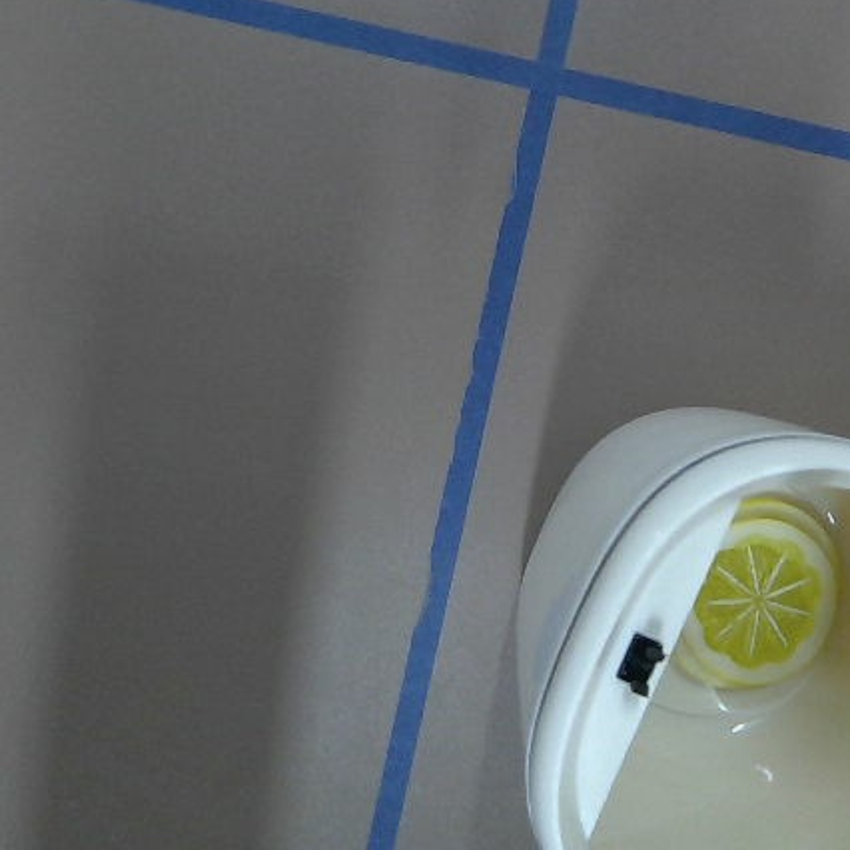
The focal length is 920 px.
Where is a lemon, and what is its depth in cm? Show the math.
Position in the image: (763, 615)
Endpoints: (727, 687), (809, 516)
Apparent size = √((809 - 727)² + (687 - 516)²) = 190 px
Physical size ≈ 7.1 cm
Depth = focal length × physical size / apparent size = 920 × 7.1 / 190 = 34.4 cm
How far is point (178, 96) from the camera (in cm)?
33.0
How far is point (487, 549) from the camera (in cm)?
34.7
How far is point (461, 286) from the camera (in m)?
0.339
